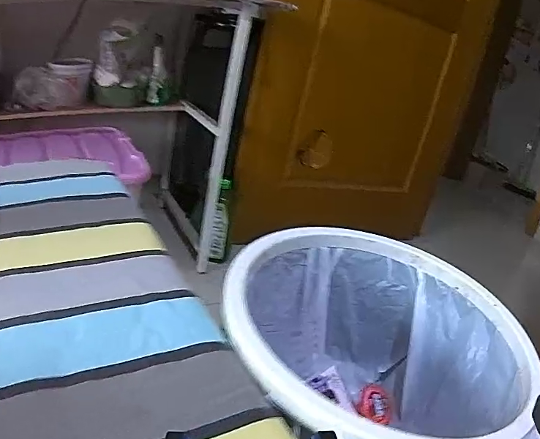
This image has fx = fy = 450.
dist the yellow door at (x=377, y=35) to the white bin at (x=407, y=437) = 1261 mm
the striped table at (x=55, y=372) camera range = 199 mm
nearer to lens (the white bin at (x=407, y=437) / the yellow door at (x=377, y=35)) = The white bin
line length the surface at (x=483, y=216) to the striped table at (x=55, y=372) = 2563 mm
proximity winner the surface at (x=69, y=401) vs the surface at (x=326, y=347) = The surface at (x=69, y=401)
depth of the surface at (x=483, y=216) = 2389 mm
the surface at (x=11, y=233) camera range = 305 mm
depth reading for the surface at (x=347, y=258) = 408 mm
